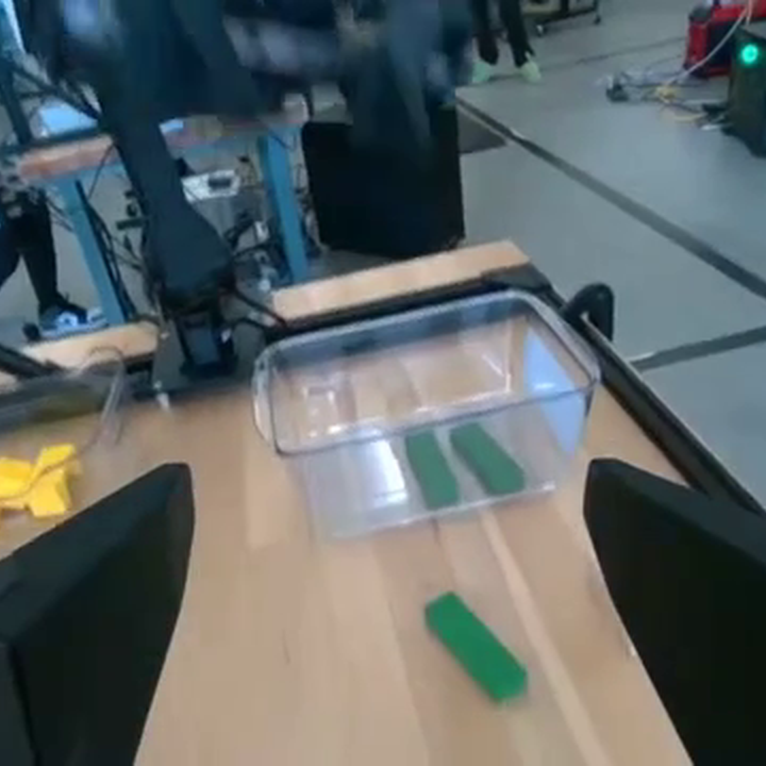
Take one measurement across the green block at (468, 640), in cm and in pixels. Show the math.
Real size ≈ 7.7 cm
Opposite edges: (432, 601), (517, 693)
Apparent size = √((517 - 432)² + (693 - 601)²) = 125 px
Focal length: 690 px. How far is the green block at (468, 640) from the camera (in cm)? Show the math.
Distance from the camera = focal length × real size / apparent size = 690 × 7.7 / 125 = 42.5 cm
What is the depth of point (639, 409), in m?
0.563
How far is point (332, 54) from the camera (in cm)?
30.4
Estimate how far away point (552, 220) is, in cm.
271.8
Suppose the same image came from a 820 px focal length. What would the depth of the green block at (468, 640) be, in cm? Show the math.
Distance from the camera = focal length × real size / apparent size = 820 × 7.7 / 125 = 50.5 cm
